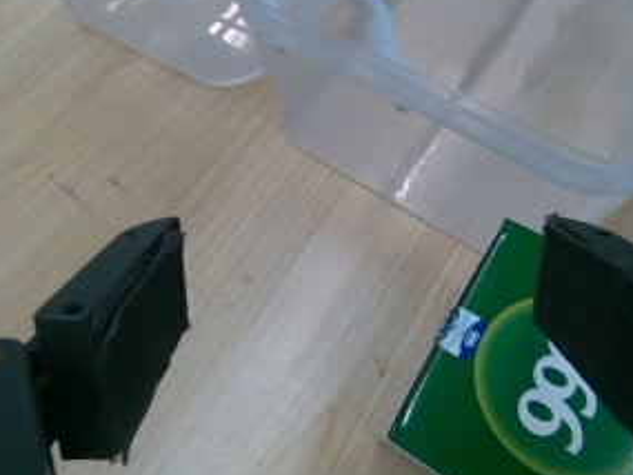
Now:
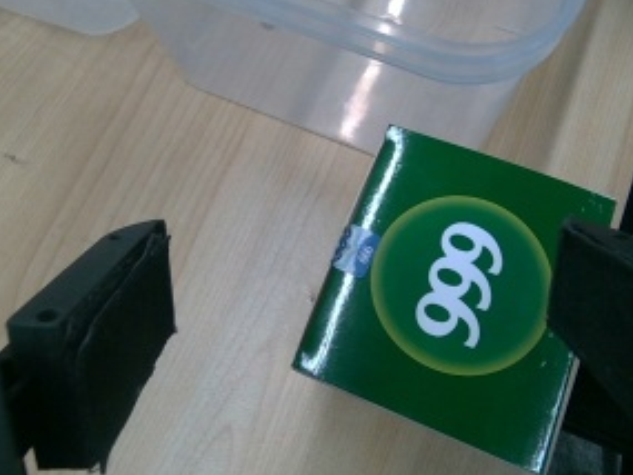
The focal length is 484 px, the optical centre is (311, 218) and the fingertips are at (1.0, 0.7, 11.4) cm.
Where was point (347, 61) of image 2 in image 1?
[457, 148]
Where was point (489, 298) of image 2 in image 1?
[594, 406]
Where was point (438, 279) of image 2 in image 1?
[543, 377]
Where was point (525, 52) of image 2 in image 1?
out of view
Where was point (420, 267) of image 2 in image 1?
[526, 361]
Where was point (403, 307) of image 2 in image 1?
[505, 398]
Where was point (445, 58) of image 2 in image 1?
[562, 163]
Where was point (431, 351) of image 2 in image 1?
[532, 450]
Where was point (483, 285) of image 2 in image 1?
[588, 391]
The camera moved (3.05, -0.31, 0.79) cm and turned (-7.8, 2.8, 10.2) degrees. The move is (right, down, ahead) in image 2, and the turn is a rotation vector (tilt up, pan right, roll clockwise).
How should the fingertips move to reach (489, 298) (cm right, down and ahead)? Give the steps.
Same point in image 1: (594, 406)
Lens distortion: small
Without the rotation = (594, 406) rotated by (7.8, -2.8, -10.2) degrees = (575, 283)
Parallax in x = 575 - 489 = 86 px
Pixels from centre = 575 - 311 = 264 px
Depth = (focal length · move right - pixels from centre · move ahead) / parallax = (484 · 3.05 - 264 · 0.79) / 86 = (1476.2 - 208.56) / 86 = 1267.64 / 86 = 14.7 cm
Right of the camera = (x - centre x) · depth / focal length = (489 - 311) · 14.7 / 484 = 5.4 cm
Down from the camera = (y - centre y) · depth / focal length = (298 - 218) · 14.7 / 484 = 2.4 cm
From the fingertips = (right, down, depth) - fingertips = (5.4, 2.4, 14.7) - (1.0, 0.7, 11.4) = (4.4, 1.7, 3.3) cm
Between the fingers? no
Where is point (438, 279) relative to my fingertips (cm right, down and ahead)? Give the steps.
Same point in image 1: (543, 377)
Lens distortion: small
Without the rotation = (543, 377) rotated by (7.8, -2.8, -10.2) degrees = (526, 266)
Parallax in x = 526 - 438 = 88 px
Pixels from centre = 526 - 311 = 215 px
Depth = (focal length · move right - pixels from centre · move ahead) / parallax = (484 · 3.05 - 215 · 0.79) / 88 = (1476.2 - 169.85) / 88 = 1306.35 / 88 = 14.8 cm
Right of the camera = (x - centre x) · depth / focal length = (438 - 311) · 14.8 / 484 = 3.9 cm
Down from the camera = (y - centre y) · depth / focal length = (279 - 218) · 14.8 / 484 = 1.9 cm
From the fingertips = (right, down, depth) - fingertips = (3.9, 1.9, 14.8) - (1.0, 0.7, 11.4) = (2.9, 1.2, 3.4) cm
Between the fingers? no
